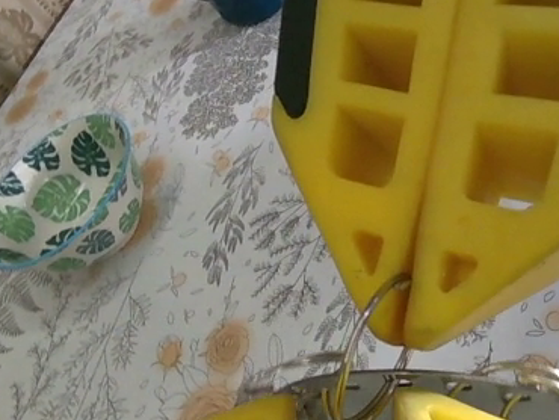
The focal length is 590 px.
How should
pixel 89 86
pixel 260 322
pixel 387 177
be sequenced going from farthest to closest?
pixel 89 86, pixel 260 322, pixel 387 177

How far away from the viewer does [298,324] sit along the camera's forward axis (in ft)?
1.02

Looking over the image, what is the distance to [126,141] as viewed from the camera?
1.259 feet

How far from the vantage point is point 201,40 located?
1.726 feet

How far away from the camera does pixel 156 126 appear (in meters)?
0.48

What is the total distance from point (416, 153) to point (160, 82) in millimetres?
468

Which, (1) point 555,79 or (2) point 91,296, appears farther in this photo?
(2) point 91,296

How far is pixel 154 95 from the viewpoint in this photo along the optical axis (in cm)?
50.9

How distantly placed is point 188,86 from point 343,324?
27.4 centimetres

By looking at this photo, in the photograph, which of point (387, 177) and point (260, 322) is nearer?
point (387, 177)

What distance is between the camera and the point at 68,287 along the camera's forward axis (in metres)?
0.42

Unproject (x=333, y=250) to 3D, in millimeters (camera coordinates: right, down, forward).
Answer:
(8, 6, 85)

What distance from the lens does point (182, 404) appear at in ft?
1.04

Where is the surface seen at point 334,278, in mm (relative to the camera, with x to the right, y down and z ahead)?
(30, 37, 316)

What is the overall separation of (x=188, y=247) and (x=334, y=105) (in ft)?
1.02

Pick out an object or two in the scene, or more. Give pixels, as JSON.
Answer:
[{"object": "keyring", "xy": [364, 333]}]

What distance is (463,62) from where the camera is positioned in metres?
0.07

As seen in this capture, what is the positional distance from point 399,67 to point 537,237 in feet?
0.10
